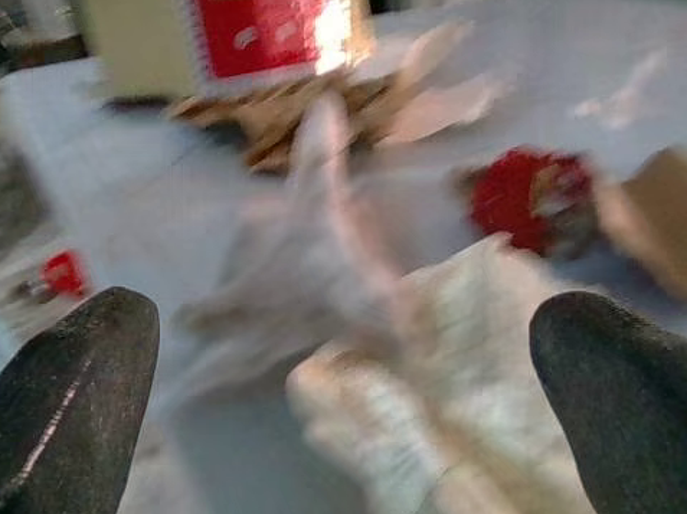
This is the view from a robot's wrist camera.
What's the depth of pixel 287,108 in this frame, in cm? around 35.5 cm
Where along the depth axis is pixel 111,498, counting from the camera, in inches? around 3.0 in
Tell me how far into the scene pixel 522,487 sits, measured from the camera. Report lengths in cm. around 12.9 cm
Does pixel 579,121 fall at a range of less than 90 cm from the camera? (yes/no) yes
